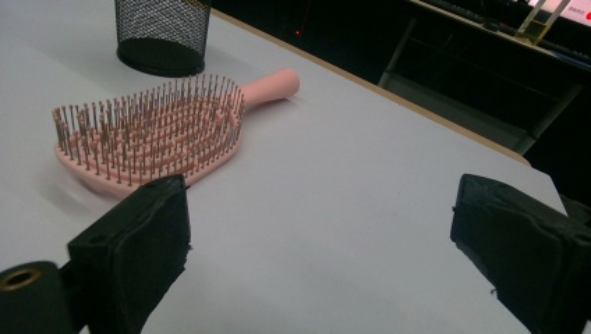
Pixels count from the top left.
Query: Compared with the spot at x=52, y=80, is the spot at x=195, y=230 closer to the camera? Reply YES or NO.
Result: YES
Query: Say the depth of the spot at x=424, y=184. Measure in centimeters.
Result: approximately 26.9 centimeters
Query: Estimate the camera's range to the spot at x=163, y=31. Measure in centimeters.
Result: approximately 26.5 centimeters
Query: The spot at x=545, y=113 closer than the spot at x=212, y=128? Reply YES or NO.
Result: NO
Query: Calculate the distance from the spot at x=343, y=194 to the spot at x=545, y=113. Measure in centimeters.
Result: approximately 168.2 centimeters
